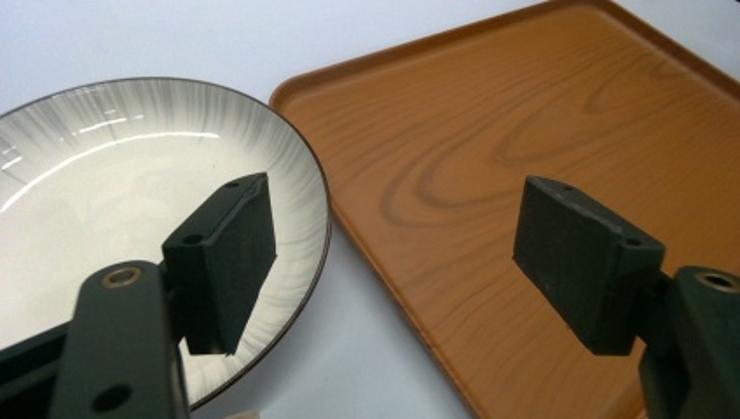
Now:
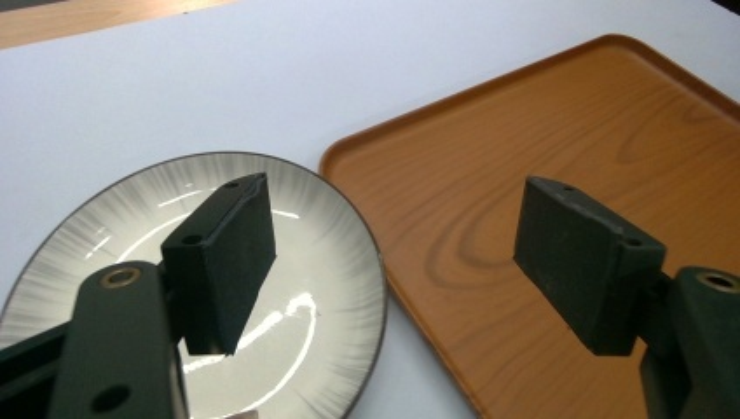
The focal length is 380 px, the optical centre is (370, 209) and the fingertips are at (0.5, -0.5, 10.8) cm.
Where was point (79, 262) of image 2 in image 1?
out of view
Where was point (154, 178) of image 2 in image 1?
[78, 102]
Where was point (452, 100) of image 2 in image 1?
[416, 46]
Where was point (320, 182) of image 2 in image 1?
[275, 117]
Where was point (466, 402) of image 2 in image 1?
[417, 336]
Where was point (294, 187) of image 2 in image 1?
[238, 117]
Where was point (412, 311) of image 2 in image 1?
[363, 247]
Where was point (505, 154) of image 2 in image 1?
[470, 100]
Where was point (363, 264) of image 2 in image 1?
[308, 196]
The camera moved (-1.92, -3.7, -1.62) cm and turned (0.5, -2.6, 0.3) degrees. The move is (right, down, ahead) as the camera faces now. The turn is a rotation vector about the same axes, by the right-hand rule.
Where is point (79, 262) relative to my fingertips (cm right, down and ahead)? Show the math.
Match in image 1: out of view, so can't triangulate
Depth ≈ 20.6 cm
Right of the camera = (x - centre x) * depth / focal length = (79 - 370) * 20.6 / 380 = -15.8 cm
Down from the camera = (y - centre y) * depth / focal length = (262 - 209) * 20.6 / 380 = 2.9 cm
Offset = (right, down, depth) - fingertips = (-15.8, 2.9, 20.6) - (0.5, -0.5, 10.8) = (-16.3, 3.4, 9.8) cm
Is that point where the fingertips would close? no
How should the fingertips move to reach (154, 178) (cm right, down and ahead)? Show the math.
Match in image 1: (78, 102)
Lens distortion: small
Without the rotation = (78, 102) rotated by (-0.5, 2.6, -0.3) degrees = (105, 110)
Shift in y = 110 - 178 = -68 px
Pixels from centre = 110 - 209 = -99 px
Depth = (focal length * move down - pixels from centre * move ahead) / shift = (380 * (-3.7) - (-99) * (-1.62)) / (-68) = (-1406 - 160.38) / (-68) = -1566.38 / (-68) = 23.0 cm
Right of the camera = (x - centre x) * depth / focal length = (154 - 370) * 23.0 / 380 = -13.1 cm
Down from the camera = (y - centre y) * depth / focal length = (178 - 209) * 23.0 / 380 = -1.9 cm
Offset = (right, down, depth) - fingertips = (-13.1, -1.9, 23.0) - (0.5, -0.5, 10.8) = (-13.6, -1.4, 12.2) cm
Is that point where the fingertips would close? no
